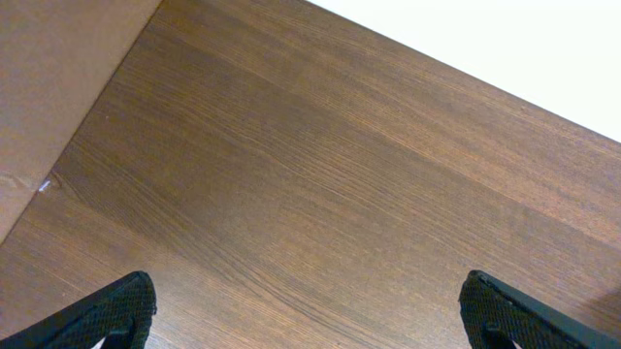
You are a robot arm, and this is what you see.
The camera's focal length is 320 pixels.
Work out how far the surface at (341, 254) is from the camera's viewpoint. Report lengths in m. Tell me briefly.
The camera is 0.426 metres from the surface at (341, 254).
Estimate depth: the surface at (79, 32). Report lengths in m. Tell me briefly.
Around 0.408 metres.
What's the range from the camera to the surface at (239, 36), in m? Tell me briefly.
The surface at (239, 36) sits about 0.481 metres away.
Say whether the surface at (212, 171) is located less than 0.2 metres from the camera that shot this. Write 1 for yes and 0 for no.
0
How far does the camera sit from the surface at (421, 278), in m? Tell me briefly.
That's 0.421 metres.
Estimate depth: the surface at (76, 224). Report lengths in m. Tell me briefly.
The depth is 0.430 metres.
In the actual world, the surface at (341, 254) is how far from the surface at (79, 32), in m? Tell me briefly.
0.453 metres or so.
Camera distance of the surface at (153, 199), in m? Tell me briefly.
Roughly 0.436 metres.
